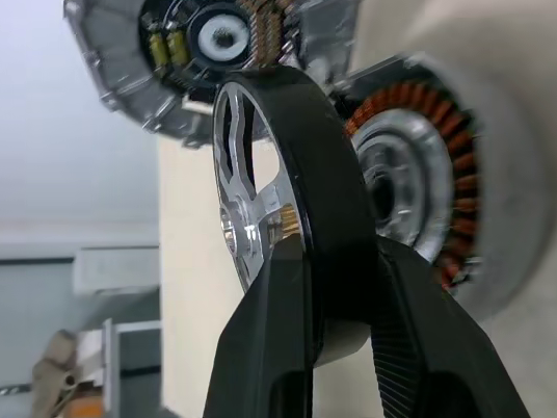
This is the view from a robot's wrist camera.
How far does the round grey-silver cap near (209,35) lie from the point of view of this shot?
14.6cm
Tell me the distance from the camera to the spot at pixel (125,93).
14.9cm
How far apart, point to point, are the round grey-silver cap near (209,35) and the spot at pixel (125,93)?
3.7cm
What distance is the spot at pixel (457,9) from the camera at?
14.3cm
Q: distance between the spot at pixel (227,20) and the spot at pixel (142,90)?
4.0cm
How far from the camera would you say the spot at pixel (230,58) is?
15.2cm
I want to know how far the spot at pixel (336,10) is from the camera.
13.7cm
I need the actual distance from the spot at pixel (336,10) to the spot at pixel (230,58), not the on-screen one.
4.2cm
